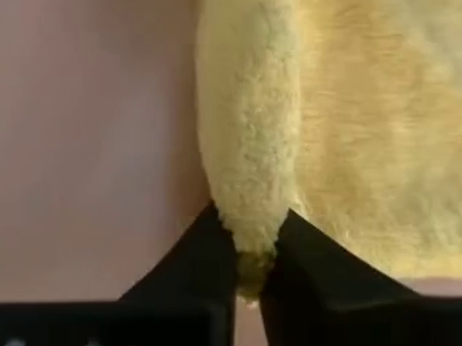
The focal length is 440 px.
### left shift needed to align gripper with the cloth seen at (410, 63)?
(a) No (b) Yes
(a)

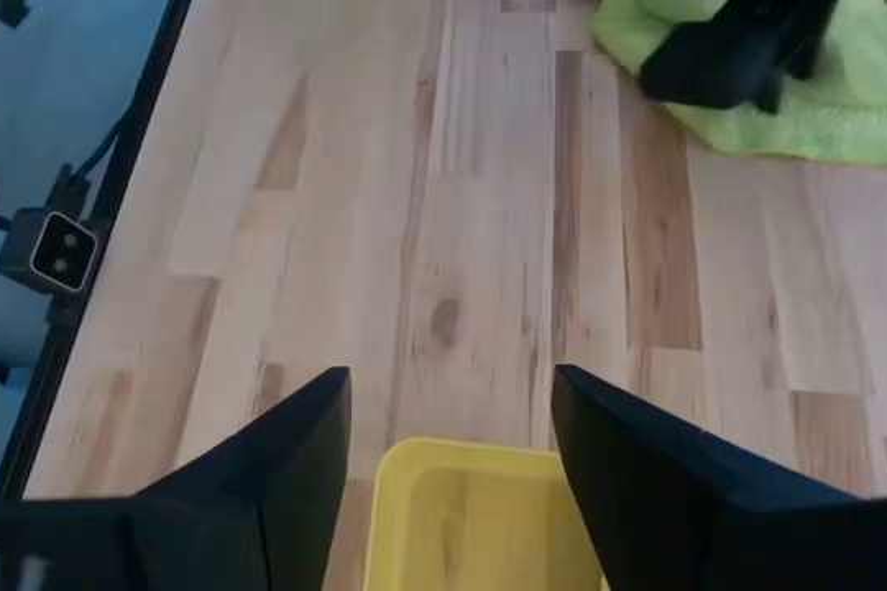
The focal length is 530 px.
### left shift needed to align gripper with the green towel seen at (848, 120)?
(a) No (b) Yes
(a)

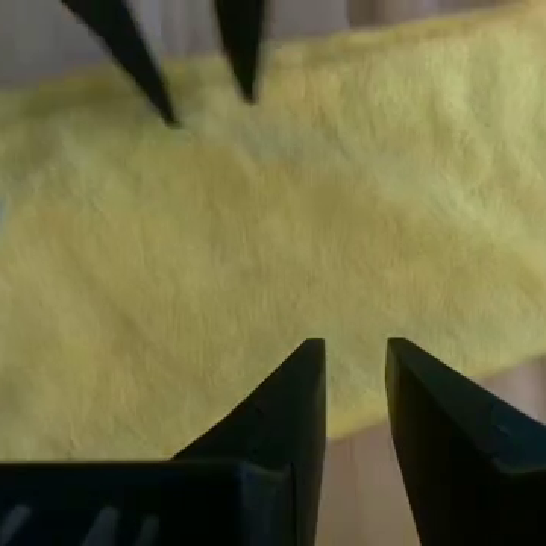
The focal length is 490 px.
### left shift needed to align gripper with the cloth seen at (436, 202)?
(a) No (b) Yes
(a)

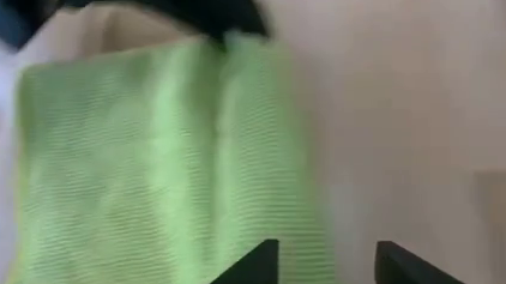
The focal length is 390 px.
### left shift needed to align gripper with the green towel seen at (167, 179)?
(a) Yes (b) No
(a)

